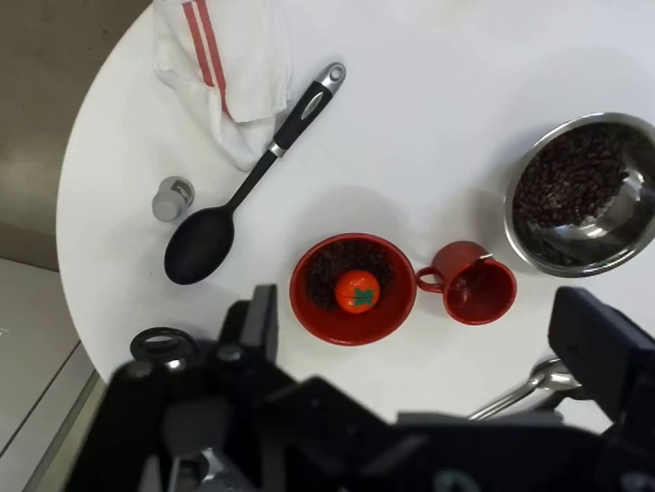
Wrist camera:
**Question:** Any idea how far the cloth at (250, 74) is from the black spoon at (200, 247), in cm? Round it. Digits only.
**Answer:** 22

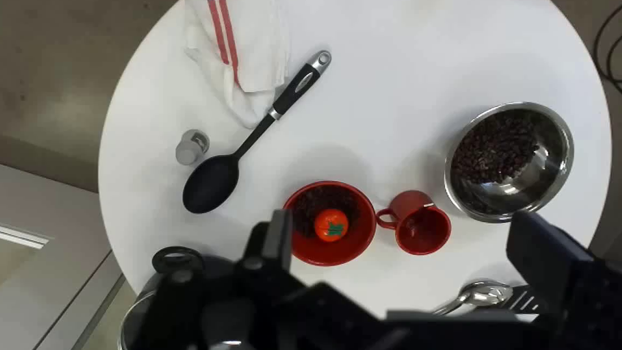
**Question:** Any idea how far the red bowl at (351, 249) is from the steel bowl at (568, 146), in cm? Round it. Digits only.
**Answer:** 39

